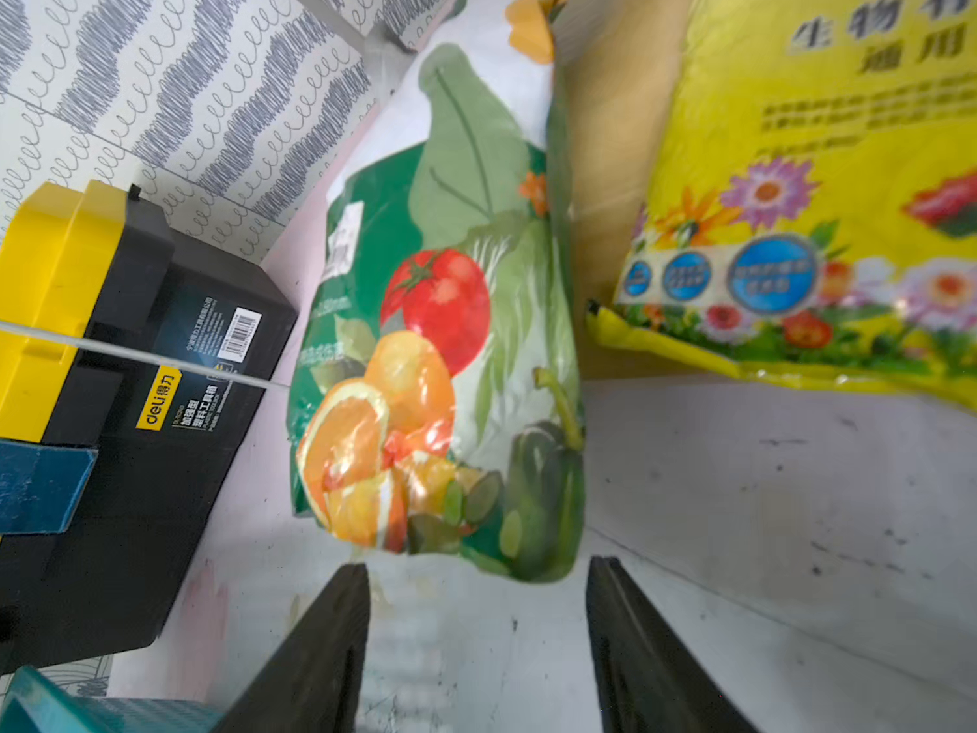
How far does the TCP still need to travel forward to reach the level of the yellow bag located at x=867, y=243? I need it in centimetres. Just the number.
1.0

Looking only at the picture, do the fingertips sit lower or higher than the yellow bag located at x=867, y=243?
lower

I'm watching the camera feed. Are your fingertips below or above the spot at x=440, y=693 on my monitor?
above

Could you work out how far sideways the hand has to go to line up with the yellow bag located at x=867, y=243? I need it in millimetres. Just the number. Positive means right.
+66

